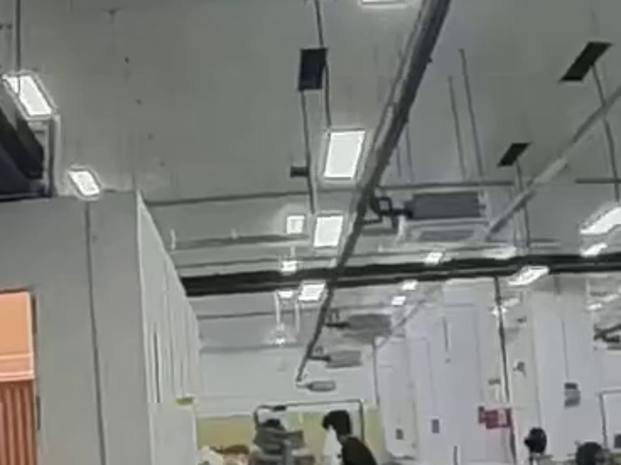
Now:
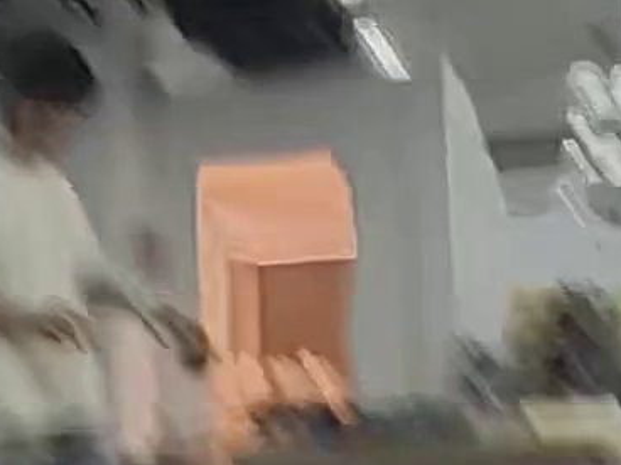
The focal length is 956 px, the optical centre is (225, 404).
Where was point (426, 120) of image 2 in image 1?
[117, 247]
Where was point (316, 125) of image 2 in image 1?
[7, 250]
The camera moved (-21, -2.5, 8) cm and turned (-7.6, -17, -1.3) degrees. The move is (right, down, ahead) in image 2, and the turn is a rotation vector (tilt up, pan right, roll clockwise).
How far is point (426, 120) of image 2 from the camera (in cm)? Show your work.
Same point in image 1: (117, 247)
Lens distortion: too large to triangulate
Estimated depth ≈ 685.7 cm
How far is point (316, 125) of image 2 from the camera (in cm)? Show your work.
Same point in image 1: (7, 250)
Lens distortion: too large to triangulate
Estimated depth ≈ 709.3 cm
